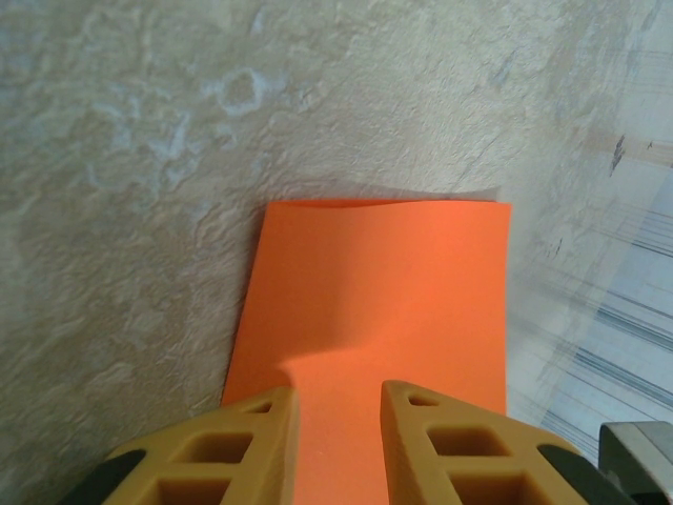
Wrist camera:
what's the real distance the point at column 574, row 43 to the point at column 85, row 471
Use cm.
17.1

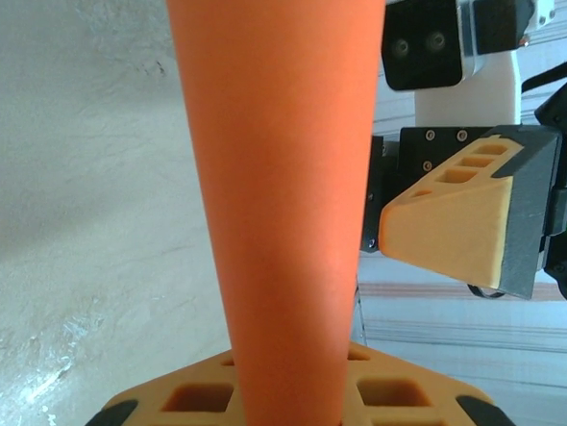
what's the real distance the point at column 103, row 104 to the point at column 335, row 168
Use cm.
24.4

